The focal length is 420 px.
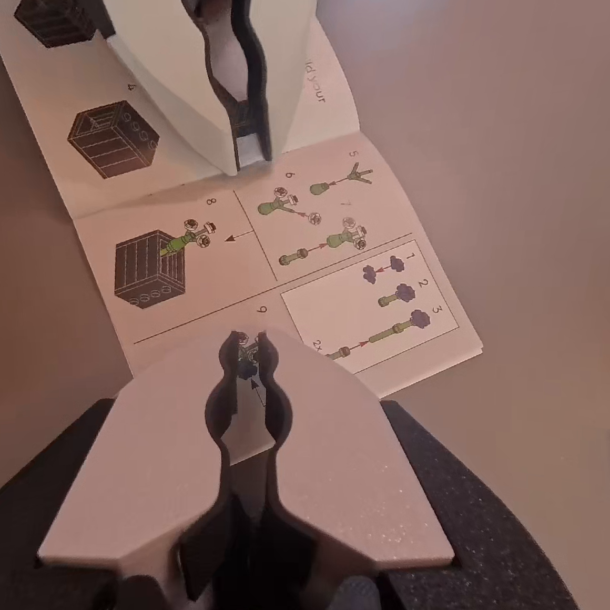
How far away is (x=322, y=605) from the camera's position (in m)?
0.118

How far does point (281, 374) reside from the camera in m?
0.103

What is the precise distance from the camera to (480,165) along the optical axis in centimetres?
19.8

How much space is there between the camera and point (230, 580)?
11.6 centimetres

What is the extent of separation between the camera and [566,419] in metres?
0.162

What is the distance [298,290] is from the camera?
158mm

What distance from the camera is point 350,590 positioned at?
0.056 metres

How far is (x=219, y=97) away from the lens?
14.4cm
